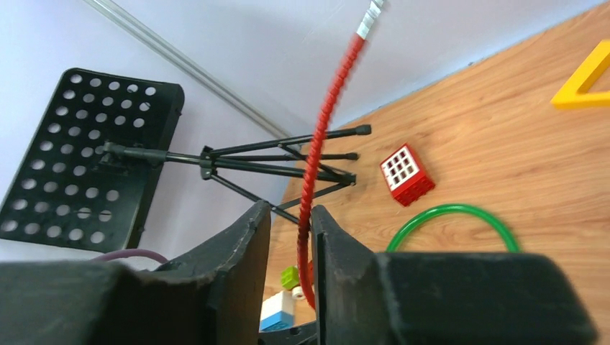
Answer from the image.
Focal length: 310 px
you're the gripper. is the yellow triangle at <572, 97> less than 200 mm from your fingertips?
No.
